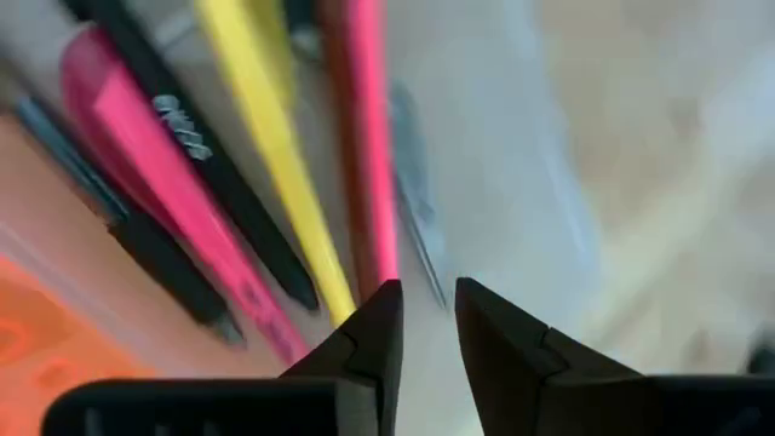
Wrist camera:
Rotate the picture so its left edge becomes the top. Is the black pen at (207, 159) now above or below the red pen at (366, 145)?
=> above
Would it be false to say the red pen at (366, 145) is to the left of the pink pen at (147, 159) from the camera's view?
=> yes
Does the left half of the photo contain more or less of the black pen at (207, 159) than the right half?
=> more
